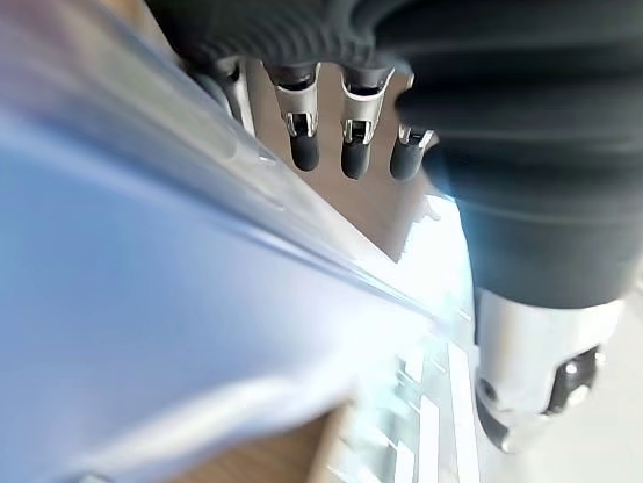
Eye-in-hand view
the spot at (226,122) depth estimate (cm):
13.0
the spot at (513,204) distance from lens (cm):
6.0
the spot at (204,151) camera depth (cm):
10.6
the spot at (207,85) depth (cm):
12.0
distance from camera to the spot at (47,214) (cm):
8.1
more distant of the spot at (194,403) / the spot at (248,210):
spot at (194,403)
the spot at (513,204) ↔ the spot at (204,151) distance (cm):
8.2
